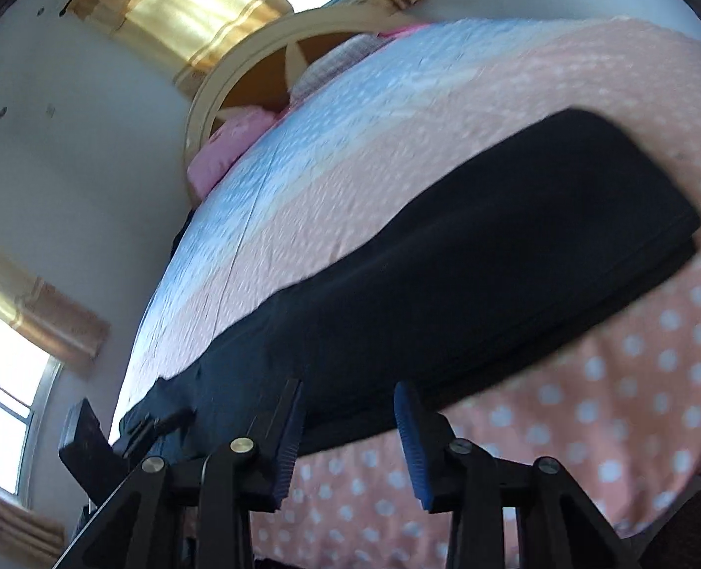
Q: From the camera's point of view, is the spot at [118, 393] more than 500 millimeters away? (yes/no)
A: Yes
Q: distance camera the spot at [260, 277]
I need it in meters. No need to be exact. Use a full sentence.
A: From the viewpoint of this photo, the spot at [260, 277] is 0.36 meters away.
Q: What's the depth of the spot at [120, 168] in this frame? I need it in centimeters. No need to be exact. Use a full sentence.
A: In this image, the depth of the spot at [120, 168] is roughly 168 centimeters.
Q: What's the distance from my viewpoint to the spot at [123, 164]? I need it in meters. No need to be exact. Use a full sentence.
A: The spot at [123, 164] sits 1.67 meters from the camera.
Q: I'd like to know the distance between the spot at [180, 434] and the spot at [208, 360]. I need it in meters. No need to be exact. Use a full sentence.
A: The distance from the spot at [180, 434] to the spot at [208, 360] is 0.10 meters.
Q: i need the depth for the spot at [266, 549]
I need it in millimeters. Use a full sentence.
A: The z-distance from the camera to the spot at [266, 549] is 150 millimeters.
